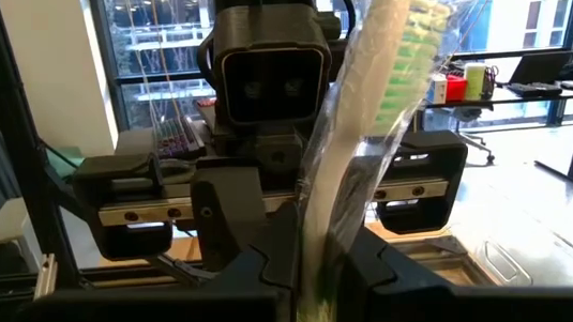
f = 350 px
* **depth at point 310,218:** 8 centimetres.
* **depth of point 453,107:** 215 centimetres.
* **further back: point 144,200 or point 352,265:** Point 144,200.
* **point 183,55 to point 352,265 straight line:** 364 centimetres.
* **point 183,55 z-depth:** 339 centimetres.
